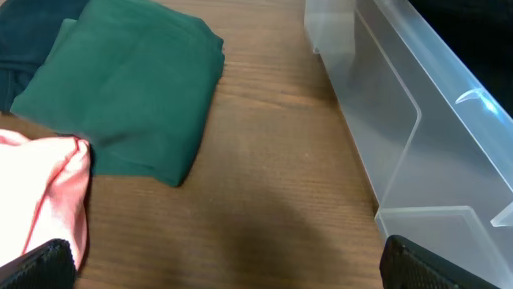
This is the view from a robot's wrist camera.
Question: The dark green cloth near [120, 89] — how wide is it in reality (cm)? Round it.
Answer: 12

